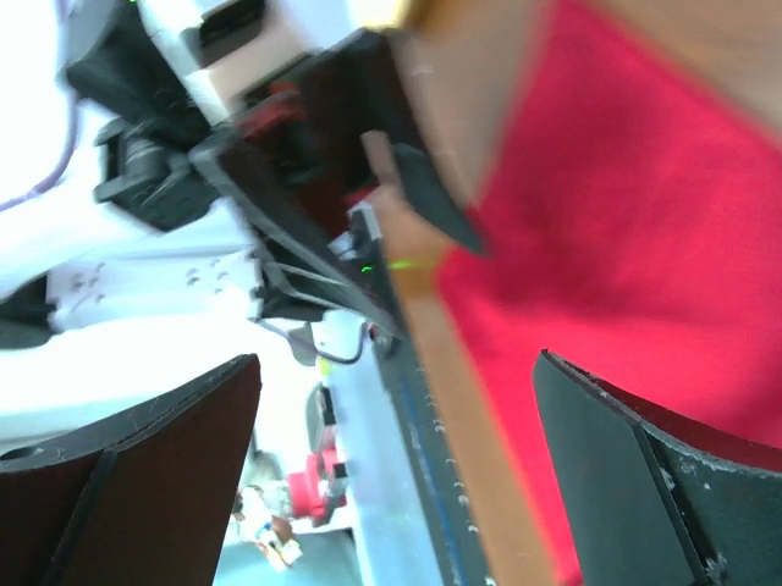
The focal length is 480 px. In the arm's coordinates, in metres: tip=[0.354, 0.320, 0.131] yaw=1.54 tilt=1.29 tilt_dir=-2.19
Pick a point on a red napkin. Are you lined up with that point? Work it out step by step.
Red napkin: at (631, 210)
Spot straight below the gripper: (696, 314)
Offset right in the image ≈ -0.042 m
Offset up in the image ≈ 0.036 m
Image right, in the arm's axes = (cos(yaw), sin(yaw)) = (cos(1.54), sin(1.54)) = (0.031, 1.000)
Image up, in the arm's axes = (-sin(yaw), cos(yaw)) = (-1.000, 0.031)
Move = offset right * image right + offset up * image up = -0.042 * (0.031, 1.000) + 0.036 * (-1.000, 0.031) = (-0.037, -0.041) m
Goal = tip + move = (0.354, 0.320) + (-0.037, -0.041) = (0.317, 0.279) m
Distance to move = sqrt((-0.037)^2 + (-0.041)^2) = 0.055 m
Lined up (within 0.02 m)? 0.055 >= 0.02, so no
